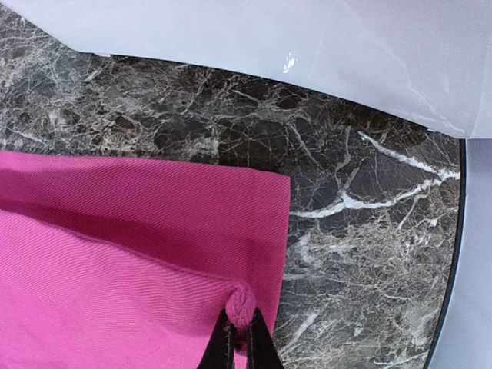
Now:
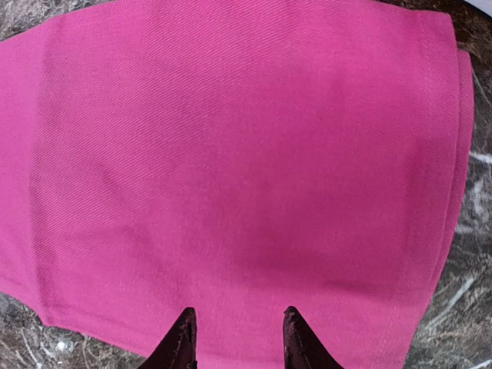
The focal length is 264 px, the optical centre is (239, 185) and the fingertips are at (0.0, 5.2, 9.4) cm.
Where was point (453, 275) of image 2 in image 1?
[290, 314]
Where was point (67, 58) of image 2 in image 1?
out of view
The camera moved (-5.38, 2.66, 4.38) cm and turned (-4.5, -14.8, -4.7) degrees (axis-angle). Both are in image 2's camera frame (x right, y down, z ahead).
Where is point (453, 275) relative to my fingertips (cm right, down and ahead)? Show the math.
Match in image 1: (290, 314)
Lens distortion: too large to triangulate
Estimated depth ≈ 11.0 cm
Right of the camera ≈ 12.3 cm
Down from the camera ≈ 5.2 cm
From the fingertips = (right, down, depth) − fingertips = (12.3, 5.2, 11.0) − (0.0, 5.2, 9.4) = (12.3, 0.0, 1.6) cm
Between the fingers? no
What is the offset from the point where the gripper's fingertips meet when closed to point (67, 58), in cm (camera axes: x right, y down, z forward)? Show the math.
Match in image 1: out of view, so can't triangulate
Estimated depth ≈ 12.2 cm
Right of the camera ≈ -10.3 cm
Down from the camera ≈ -7.6 cm
From the fingertips = (right, down, depth) − fingertips = (-10.3, -7.6, 12.2) − (0.0, 5.2, 9.4) = (-10.3, -12.8, 2.8) cm
Between the fingers? no
